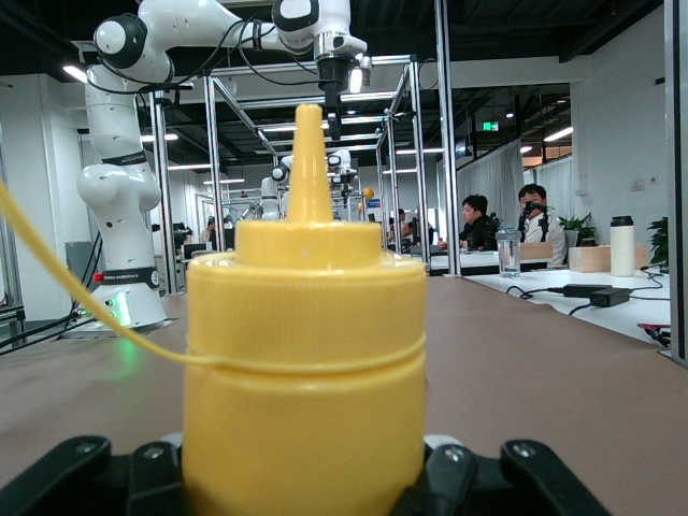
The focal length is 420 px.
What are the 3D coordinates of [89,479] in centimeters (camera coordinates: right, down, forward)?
(-6.1, 5.3, 9.8)

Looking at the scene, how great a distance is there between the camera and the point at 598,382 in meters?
0.495

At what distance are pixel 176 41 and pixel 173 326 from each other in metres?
0.699

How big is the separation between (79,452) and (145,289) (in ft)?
3.301

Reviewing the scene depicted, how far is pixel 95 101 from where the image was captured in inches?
38.80

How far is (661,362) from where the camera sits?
1.774 feet

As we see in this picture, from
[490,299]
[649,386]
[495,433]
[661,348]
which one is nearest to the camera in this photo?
[495,433]

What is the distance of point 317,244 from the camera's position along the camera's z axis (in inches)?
3.39

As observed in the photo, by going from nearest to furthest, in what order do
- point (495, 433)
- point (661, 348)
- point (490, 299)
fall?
point (495, 433) < point (661, 348) < point (490, 299)

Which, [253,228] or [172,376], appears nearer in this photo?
[253,228]

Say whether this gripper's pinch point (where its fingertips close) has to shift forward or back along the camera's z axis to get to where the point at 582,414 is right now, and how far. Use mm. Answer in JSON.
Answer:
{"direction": "forward", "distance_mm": 249}

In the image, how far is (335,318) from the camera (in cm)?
8.0

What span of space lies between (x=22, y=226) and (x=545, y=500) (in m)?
0.137

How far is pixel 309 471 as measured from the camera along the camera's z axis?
81 mm

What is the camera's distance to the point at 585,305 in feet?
3.063

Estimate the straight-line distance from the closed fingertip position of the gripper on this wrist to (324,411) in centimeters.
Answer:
8.9

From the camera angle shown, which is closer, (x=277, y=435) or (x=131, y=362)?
(x=277, y=435)

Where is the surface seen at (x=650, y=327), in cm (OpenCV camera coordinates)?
(51.4, 11.4, 69.5)

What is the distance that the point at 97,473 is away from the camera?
0.100 meters

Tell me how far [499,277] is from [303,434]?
1.575m

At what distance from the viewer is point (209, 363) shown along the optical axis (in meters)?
0.085

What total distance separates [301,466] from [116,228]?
1.047 metres

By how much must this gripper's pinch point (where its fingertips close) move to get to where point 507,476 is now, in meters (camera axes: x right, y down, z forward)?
(0.050, -0.007, -0.063)

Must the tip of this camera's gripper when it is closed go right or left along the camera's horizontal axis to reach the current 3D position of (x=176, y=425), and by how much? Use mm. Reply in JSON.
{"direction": "left", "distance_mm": 175}

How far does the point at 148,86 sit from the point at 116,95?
0.256 ft

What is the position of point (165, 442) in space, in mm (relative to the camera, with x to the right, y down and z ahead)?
(-49, 49, 111)

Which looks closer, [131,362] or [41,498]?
[41,498]
